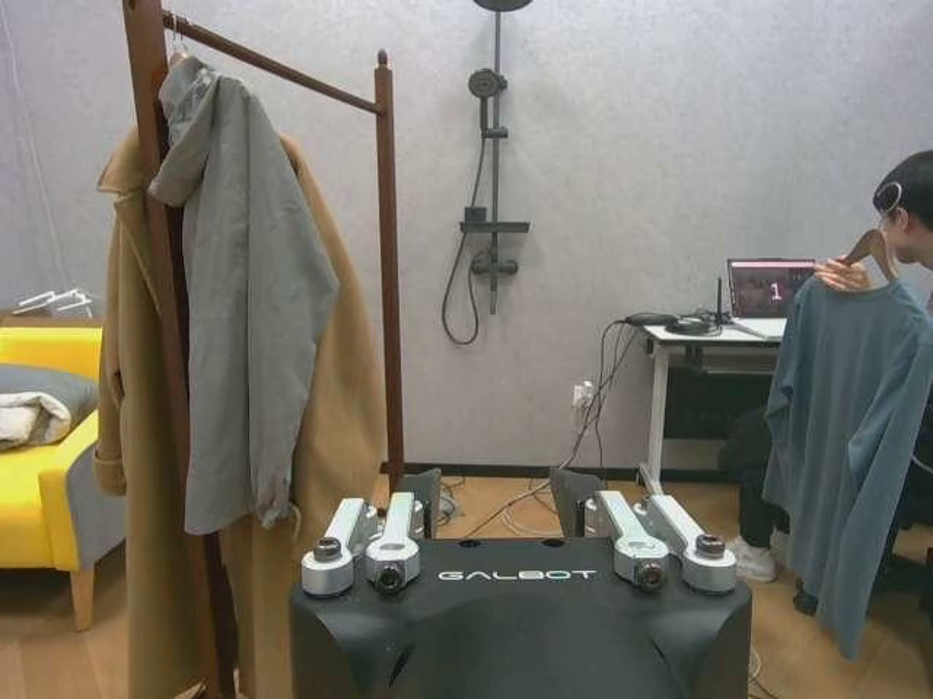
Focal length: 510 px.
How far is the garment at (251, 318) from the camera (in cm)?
62.8
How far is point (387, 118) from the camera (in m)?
1.264
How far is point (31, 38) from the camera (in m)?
1.903
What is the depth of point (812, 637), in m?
1.313
